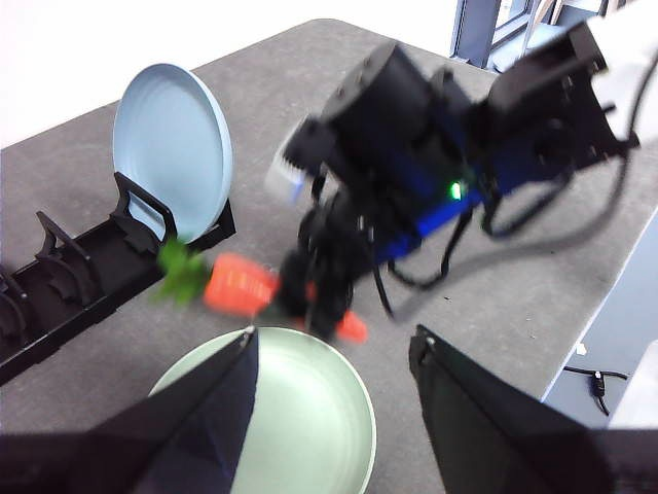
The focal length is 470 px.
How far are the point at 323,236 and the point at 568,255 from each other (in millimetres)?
340

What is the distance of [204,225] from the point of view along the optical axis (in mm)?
521

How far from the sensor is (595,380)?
1308 mm

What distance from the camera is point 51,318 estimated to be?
487 millimetres

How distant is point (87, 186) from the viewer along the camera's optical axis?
2.152 feet

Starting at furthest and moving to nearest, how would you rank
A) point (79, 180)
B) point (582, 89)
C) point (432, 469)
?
point (79, 180) → point (432, 469) → point (582, 89)

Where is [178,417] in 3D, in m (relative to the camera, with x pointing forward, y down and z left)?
(0.083, 0.030, 0.028)

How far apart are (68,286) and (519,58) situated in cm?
48.5

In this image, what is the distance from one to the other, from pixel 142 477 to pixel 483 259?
0.530 metres

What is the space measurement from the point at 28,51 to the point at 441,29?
3.952 ft

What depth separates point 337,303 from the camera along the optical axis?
0.417m

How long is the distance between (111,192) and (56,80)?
234 millimetres

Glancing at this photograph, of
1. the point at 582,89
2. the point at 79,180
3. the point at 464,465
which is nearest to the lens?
the point at 464,465

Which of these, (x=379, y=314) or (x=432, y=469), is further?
(x=379, y=314)

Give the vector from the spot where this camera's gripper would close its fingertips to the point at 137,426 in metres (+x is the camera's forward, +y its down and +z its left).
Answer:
(-0.053, 0.004, 0.034)

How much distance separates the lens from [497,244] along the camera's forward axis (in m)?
0.574

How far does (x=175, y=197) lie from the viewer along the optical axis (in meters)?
0.549

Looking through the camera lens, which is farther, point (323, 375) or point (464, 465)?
point (323, 375)

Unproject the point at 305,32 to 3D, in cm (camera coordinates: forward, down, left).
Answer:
(101.8, -46.7, 6.7)

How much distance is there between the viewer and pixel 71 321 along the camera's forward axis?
0.475 m

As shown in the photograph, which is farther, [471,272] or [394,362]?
[471,272]

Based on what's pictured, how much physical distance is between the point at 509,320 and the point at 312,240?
9.64 inches

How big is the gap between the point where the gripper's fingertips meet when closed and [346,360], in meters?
0.307

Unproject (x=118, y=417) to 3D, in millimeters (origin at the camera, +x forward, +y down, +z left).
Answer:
(85, 31, 39)

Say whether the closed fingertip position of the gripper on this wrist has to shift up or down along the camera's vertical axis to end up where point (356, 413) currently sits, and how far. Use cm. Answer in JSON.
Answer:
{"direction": "down", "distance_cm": 11.8}

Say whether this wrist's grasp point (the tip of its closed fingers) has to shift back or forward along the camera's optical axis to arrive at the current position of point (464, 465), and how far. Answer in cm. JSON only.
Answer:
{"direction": "back", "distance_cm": 3.8}

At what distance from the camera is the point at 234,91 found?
835 millimetres
